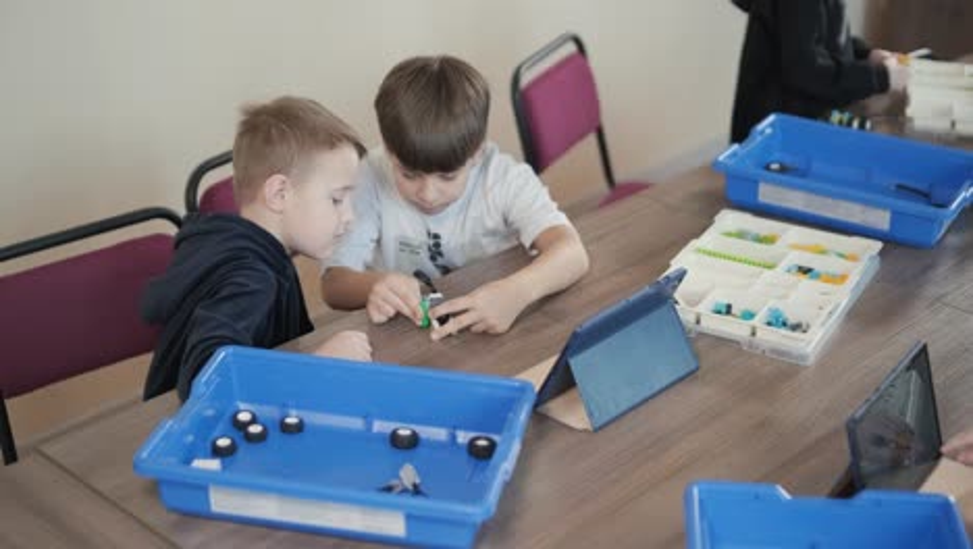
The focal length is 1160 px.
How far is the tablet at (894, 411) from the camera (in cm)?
132.8
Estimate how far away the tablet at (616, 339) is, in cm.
147.3
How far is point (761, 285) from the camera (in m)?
1.702
